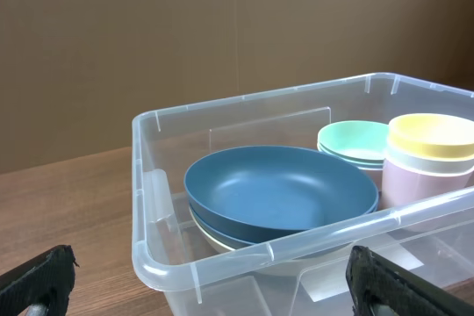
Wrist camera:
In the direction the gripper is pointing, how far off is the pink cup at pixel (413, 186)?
16.6 centimeters

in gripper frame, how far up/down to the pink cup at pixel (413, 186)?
down: 7.4 centimeters

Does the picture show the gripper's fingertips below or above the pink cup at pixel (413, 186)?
below

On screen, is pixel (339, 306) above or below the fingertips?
below

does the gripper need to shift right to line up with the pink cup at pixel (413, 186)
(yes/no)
yes

